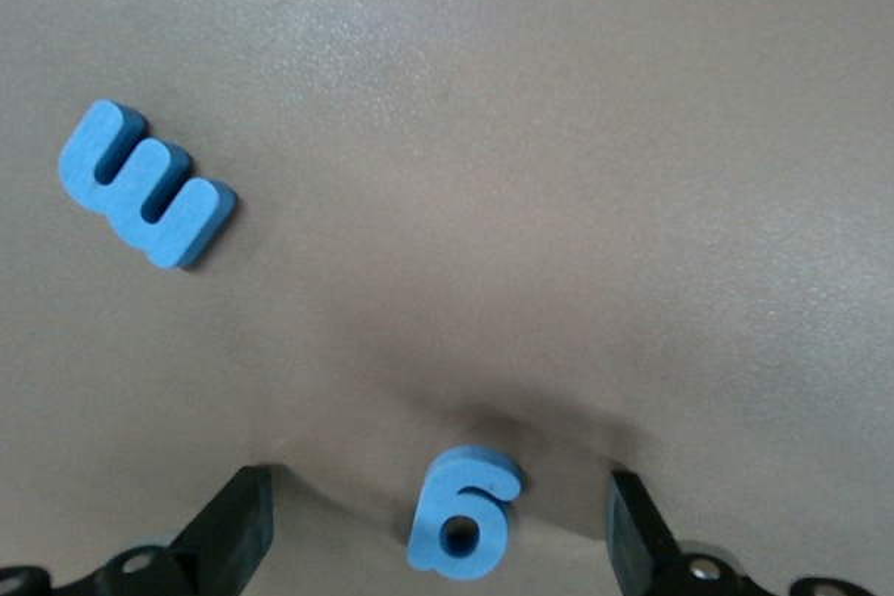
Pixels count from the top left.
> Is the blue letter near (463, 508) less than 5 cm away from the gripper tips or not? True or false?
True.
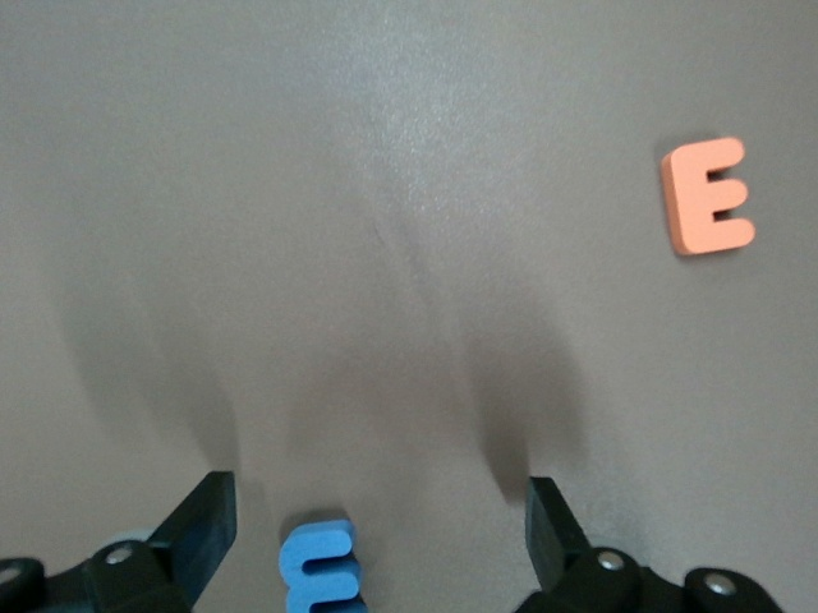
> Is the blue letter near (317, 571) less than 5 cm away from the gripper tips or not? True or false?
True.
